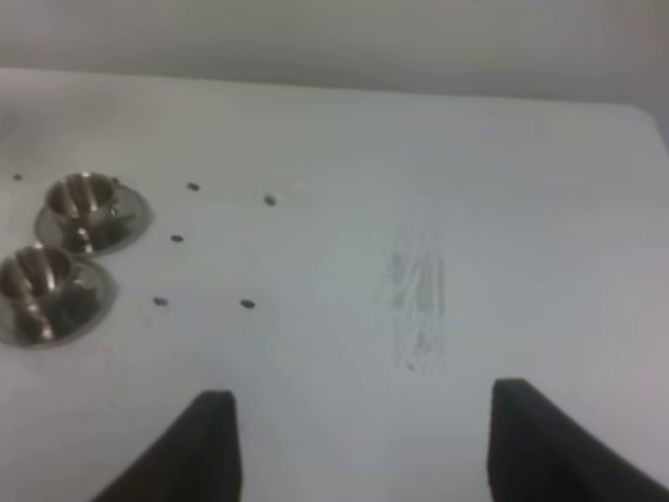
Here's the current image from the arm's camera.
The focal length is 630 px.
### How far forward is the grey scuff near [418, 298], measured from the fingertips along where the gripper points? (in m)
0.376 m.

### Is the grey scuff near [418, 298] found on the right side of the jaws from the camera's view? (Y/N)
Y.

